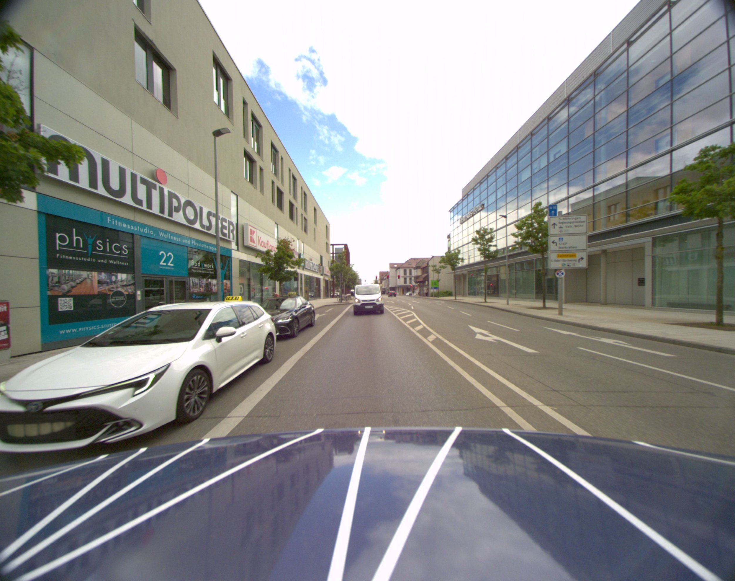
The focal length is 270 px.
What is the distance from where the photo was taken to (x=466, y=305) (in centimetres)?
2816

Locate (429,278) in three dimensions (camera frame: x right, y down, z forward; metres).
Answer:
(13.78, -2.60, 59.44)

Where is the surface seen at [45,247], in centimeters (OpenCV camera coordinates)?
(-859, -113, 721)

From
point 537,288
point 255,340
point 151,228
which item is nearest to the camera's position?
point 255,340

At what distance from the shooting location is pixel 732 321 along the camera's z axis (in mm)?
11248

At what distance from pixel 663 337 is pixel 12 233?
61.2 feet

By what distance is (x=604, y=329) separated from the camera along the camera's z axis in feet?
34.8

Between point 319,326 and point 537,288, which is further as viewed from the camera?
point 537,288

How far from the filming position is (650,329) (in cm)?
1026

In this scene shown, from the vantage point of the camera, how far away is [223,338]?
460 centimetres

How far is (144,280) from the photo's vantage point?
10267 millimetres

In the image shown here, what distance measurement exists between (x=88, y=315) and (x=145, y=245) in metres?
3.30

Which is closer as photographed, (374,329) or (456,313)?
(374,329)

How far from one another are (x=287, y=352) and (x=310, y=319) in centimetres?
416

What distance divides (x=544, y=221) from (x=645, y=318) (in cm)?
788

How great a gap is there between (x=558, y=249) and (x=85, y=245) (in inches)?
775

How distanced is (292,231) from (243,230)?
12.2m

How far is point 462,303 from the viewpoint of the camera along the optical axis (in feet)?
103

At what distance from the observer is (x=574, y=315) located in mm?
15599

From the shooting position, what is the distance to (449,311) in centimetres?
2032

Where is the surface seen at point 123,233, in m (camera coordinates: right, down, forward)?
(-8.49, -1.99, 9.40)

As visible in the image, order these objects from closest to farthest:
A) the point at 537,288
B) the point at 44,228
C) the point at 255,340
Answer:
the point at 255,340
the point at 44,228
the point at 537,288

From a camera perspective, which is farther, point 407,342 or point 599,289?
point 599,289
